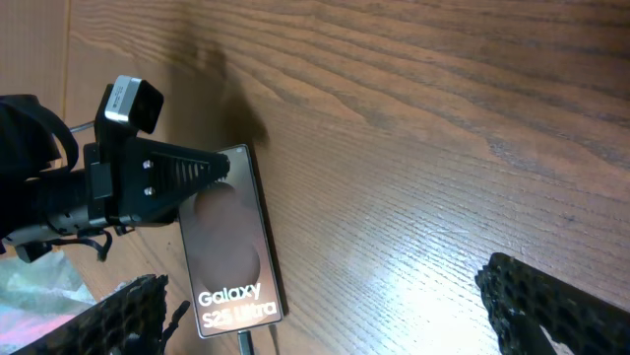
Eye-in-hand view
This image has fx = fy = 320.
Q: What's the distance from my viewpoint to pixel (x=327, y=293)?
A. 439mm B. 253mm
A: B
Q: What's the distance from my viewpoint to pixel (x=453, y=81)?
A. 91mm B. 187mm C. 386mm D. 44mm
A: B
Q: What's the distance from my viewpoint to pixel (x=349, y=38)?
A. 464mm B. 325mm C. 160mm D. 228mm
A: D
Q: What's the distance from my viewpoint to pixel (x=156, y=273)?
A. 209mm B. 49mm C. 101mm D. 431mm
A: D
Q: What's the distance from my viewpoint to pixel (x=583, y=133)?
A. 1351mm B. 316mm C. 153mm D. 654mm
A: C
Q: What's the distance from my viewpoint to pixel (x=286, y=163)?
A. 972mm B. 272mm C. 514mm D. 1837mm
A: B
